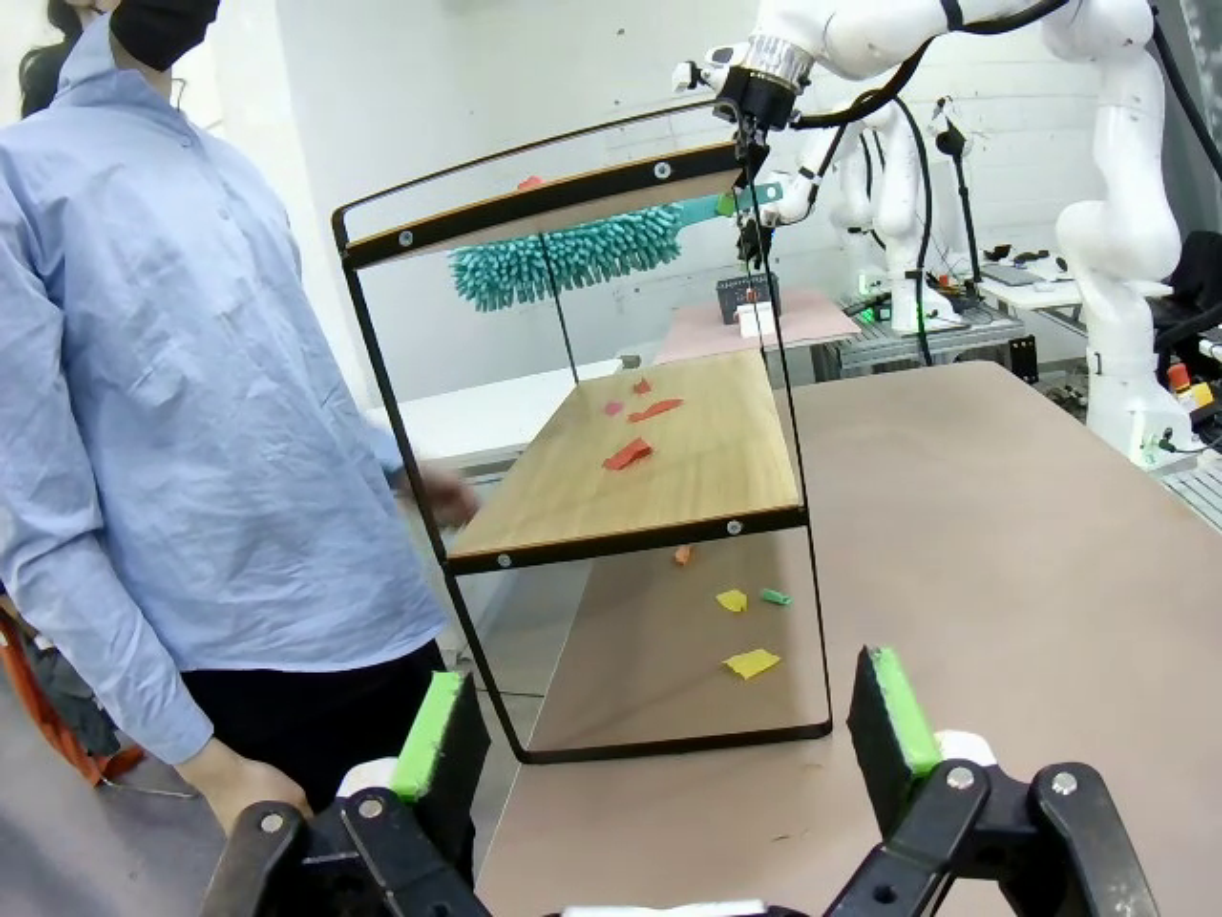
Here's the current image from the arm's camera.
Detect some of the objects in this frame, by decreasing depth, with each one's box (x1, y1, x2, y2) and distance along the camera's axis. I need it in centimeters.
1. black box: [716, 273, 781, 325], 224.8 cm
2. laptop: [981, 266, 1044, 287], 215.7 cm
3. yellow paper scrap: [724, 650, 781, 680], 48.4 cm
4. red paper scrap: [603, 437, 653, 470], 48.2 cm

